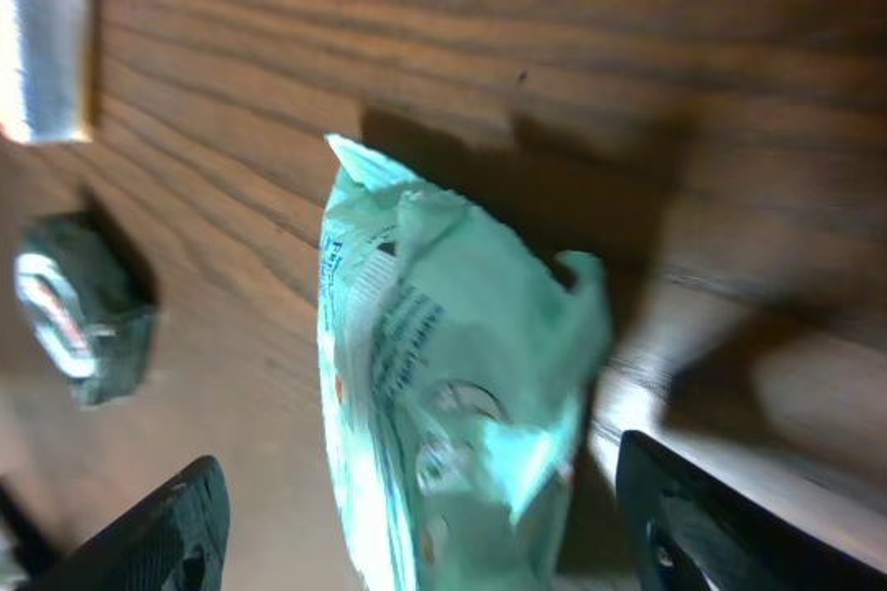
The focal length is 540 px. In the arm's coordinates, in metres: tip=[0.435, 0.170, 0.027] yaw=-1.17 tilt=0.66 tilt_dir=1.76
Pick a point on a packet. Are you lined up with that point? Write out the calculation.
Packet: pixel (462, 345)
Spot straight below the gripper: (403, 488)
Error right in the image: about 0.005 m
Error up in the image: about 0.026 m
Image right, in the arm's axes = (cos(yaw), sin(yaw)) = (cos(-1.17), sin(-1.17)) = (0.390, -0.921)
Image up, in the arm's axes = (-sin(yaw), cos(yaw)) = (0.921, 0.390)
Move = error right * image right + error up * image up = 0.005 * (0.390, -0.921) + 0.026 * (0.921, 0.390) = (0.026, 0.006) m
New position = tip + move = (0.435, 0.170) + (0.026, 0.006) = (0.461, 0.176) m
Length of the move = sqrt(0.026^2 + 0.006^2) = 0.027 m
Lined up (within 0.02 m)? 0.027 >= 0.02, so no
